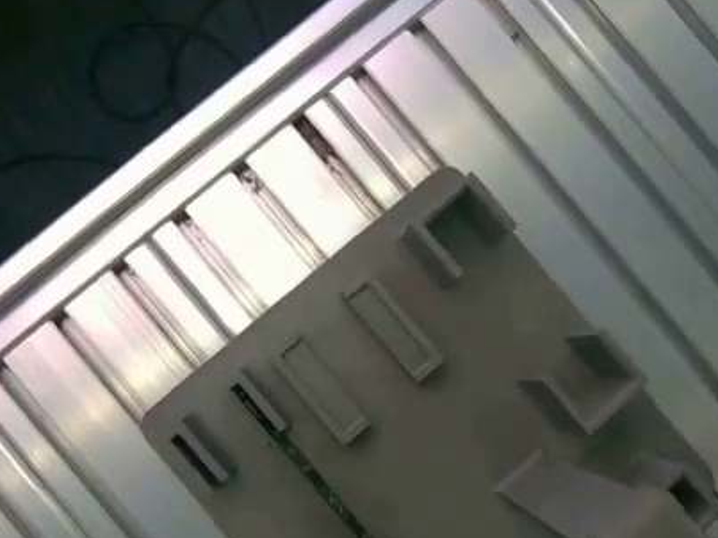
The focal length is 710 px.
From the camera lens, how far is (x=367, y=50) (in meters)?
0.38

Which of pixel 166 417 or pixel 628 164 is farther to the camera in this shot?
pixel 628 164

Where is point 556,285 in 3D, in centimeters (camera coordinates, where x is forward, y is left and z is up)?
(36.3, -10.0, -0.9)

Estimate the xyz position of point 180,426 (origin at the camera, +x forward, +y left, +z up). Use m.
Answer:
(0.322, 0.083, -0.073)

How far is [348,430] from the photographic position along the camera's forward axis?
337mm

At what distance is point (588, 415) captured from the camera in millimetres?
322

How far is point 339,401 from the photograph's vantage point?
1.114 feet

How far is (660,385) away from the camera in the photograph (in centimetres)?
36.7

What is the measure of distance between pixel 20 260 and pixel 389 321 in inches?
7.45

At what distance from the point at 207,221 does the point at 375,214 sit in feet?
0.28

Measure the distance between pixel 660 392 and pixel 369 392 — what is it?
0.15 meters

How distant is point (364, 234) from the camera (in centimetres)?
36.0

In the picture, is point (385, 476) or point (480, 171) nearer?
point (385, 476)

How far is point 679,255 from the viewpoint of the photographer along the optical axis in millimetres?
376

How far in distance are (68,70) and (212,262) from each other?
0.99 m

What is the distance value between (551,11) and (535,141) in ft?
0.23

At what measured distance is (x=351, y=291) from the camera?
0.34 meters

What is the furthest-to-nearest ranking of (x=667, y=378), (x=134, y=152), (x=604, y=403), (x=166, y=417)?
(x=134, y=152), (x=667, y=378), (x=166, y=417), (x=604, y=403)

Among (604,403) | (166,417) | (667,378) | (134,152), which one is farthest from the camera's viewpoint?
(134,152)

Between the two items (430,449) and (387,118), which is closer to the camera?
(430,449)

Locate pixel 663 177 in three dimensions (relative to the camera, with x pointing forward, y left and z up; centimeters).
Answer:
(38.1, -16.1, 4.8)

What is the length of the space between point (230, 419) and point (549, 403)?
156 millimetres

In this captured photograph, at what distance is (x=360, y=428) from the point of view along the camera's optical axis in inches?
13.26
